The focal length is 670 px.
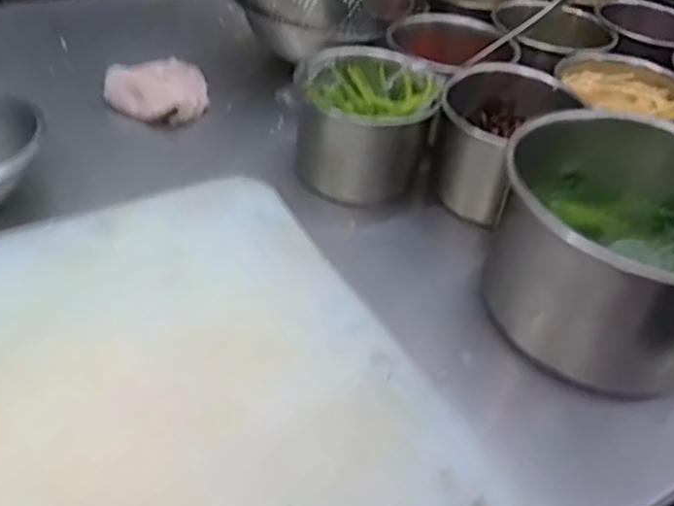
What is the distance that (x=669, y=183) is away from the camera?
502 millimetres

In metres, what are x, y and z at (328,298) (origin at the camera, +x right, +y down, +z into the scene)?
(-0.006, 0.029, 0.441)

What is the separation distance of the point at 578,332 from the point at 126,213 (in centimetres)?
31.9

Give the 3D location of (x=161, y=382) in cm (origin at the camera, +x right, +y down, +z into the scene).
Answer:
(-10.3, 7.4, 39.3)

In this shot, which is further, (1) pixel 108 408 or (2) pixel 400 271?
(2) pixel 400 271

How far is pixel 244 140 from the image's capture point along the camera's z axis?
61.8 centimetres

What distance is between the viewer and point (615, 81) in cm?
62.0

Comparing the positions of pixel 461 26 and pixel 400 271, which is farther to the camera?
pixel 461 26

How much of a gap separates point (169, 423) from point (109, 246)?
5.51 inches

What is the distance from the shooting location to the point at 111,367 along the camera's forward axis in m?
0.40

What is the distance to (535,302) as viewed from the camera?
1.512ft

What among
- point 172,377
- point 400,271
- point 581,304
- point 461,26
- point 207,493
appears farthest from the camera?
point 461,26

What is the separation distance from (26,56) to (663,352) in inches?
25.19

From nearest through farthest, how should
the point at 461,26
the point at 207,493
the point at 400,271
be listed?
the point at 207,493
the point at 400,271
the point at 461,26

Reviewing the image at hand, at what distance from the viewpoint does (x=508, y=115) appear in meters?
0.59

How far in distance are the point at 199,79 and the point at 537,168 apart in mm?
348

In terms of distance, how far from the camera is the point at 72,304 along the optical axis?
0.42m

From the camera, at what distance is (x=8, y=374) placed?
38.0 cm

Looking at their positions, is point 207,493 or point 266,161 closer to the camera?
point 207,493

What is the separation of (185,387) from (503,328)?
21.6 centimetres

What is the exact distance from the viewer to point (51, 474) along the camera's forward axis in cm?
34.4

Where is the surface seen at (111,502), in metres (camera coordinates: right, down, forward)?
(-0.115, 0.125, 0.344)

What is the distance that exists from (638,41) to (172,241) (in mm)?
494
